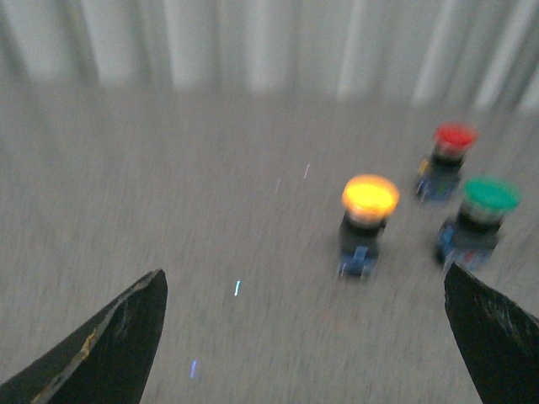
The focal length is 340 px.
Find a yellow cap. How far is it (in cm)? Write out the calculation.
Location: (369, 195)
Endpoints: (342, 198), (398, 198)
Span in the image = 398 - 342 = 56 px
True span ≈ 4.0 cm
Depth = focal length · true span / span in the image = 340 · 4.0 / 56 = 24.3 cm
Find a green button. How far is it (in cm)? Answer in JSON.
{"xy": [491, 194], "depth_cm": 24.5}
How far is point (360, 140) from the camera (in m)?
0.48
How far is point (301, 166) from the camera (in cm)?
41.5
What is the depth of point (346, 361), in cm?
21.8
